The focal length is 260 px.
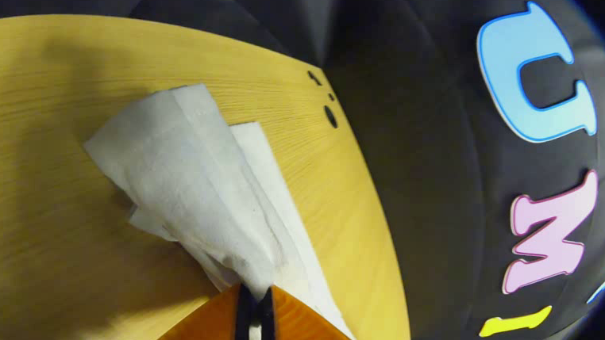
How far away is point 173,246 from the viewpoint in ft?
0.413

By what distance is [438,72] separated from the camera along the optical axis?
1.601 feet

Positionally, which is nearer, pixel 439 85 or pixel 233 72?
pixel 233 72

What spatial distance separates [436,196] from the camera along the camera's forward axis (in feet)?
1.974

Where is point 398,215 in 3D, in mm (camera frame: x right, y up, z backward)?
(274, -141, -665)

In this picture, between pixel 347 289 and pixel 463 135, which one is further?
pixel 463 135

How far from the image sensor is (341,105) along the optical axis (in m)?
0.660

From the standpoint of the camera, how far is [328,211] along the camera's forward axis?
354 millimetres

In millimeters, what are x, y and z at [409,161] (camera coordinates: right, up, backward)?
(274, 26, -608)

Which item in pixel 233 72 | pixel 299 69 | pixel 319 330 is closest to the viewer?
pixel 319 330

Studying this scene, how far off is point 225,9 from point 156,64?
0.450 meters

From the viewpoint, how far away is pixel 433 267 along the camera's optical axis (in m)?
0.657

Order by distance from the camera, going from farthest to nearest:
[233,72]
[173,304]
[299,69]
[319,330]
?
[299,69]
[233,72]
[173,304]
[319,330]

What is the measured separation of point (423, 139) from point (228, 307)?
0.601m

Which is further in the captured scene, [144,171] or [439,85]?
[439,85]

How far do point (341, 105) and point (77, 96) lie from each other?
2.057ft

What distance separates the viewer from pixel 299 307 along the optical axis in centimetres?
10.1

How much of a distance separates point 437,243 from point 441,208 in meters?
0.127

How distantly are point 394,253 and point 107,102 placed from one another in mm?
786

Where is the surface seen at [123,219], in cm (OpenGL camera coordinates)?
(-9.1, -2.9, -10.4)

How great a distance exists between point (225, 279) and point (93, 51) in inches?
7.43

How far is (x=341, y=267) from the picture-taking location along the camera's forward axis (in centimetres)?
34.0

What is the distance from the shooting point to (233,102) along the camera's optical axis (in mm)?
236
